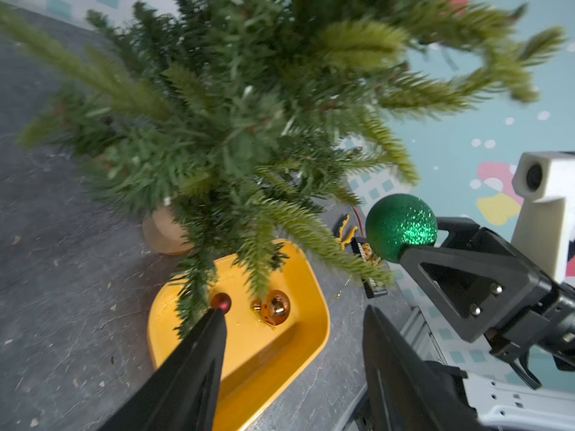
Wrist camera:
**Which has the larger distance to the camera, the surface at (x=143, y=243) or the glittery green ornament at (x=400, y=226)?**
The surface at (x=143, y=243)

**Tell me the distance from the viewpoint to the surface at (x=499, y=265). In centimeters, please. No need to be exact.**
~17 centimeters

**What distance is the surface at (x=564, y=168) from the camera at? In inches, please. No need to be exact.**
~7 inches

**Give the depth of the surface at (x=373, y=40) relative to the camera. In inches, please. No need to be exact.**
~4 inches

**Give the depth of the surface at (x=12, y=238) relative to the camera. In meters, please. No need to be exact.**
~0.24 meters

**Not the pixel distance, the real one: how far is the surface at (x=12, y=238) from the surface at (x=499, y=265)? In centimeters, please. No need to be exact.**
~43 centimeters

